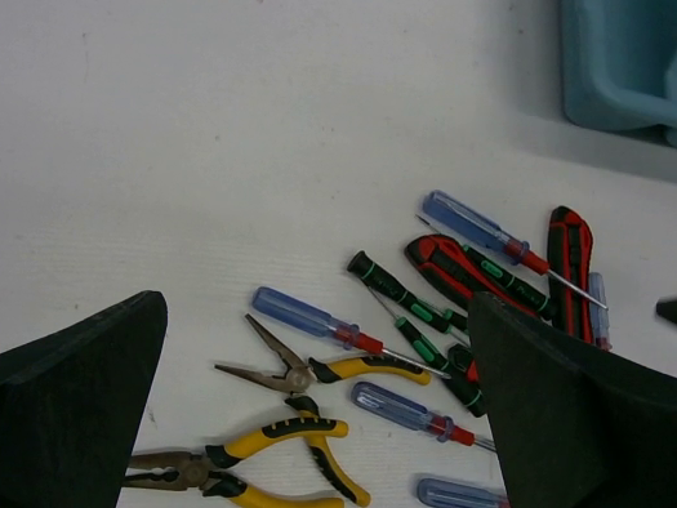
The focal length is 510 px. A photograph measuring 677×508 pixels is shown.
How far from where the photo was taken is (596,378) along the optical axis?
0.267 ft

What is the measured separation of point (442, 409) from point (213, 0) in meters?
0.376

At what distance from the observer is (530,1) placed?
1.651 ft

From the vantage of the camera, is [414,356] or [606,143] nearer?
[414,356]

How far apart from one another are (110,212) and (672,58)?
20.15 inches

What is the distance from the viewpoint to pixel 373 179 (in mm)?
415

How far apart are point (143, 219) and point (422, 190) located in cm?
22.3

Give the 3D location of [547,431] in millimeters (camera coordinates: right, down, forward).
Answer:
(40, 34, 96)

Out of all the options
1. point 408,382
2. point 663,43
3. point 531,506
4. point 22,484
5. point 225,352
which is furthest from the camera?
point 663,43

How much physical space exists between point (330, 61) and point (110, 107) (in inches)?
7.11

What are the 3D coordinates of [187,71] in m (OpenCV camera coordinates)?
(-0.117, -0.141, 0.386)

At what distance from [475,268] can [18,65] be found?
0.374m

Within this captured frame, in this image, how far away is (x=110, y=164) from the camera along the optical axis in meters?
0.356

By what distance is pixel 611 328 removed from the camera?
1.505ft

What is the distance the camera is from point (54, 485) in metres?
0.092

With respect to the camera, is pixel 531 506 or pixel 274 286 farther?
pixel 274 286

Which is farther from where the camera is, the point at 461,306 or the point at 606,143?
the point at 606,143

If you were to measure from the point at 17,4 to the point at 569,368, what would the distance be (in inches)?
17.10

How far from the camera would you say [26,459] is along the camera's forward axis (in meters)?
0.084

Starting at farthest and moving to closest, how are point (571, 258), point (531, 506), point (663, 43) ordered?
point (663, 43)
point (571, 258)
point (531, 506)

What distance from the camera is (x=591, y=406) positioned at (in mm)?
79

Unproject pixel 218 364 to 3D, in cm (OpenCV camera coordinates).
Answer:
(-8.4, 7.7, 35.3)

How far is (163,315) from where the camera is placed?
0.152 metres
